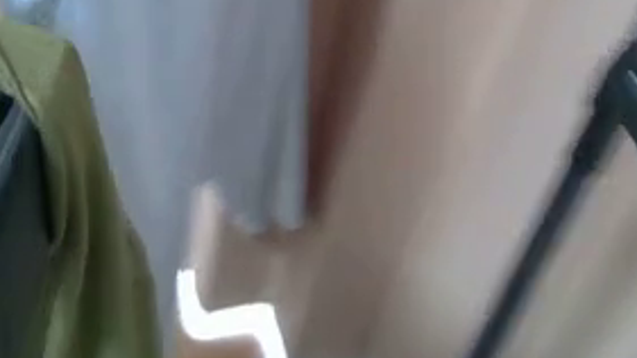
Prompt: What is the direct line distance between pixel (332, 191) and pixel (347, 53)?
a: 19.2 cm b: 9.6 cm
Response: a: 19.2 cm

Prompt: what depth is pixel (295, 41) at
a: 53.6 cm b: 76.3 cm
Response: b: 76.3 cm

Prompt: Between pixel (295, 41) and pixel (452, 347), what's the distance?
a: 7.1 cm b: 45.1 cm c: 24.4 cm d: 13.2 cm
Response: b: 45.1 cm

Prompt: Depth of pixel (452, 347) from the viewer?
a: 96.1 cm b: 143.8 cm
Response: a: 96.1 cm

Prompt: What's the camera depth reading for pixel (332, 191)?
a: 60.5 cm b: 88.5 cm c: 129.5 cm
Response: b: 88.5 cm

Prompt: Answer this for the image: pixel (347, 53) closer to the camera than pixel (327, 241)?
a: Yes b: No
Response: a: Yes

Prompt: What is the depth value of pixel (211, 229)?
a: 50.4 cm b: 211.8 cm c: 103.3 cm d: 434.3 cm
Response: c: 103.3 cm

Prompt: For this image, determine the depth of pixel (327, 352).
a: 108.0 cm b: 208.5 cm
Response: a: 108.0 cm

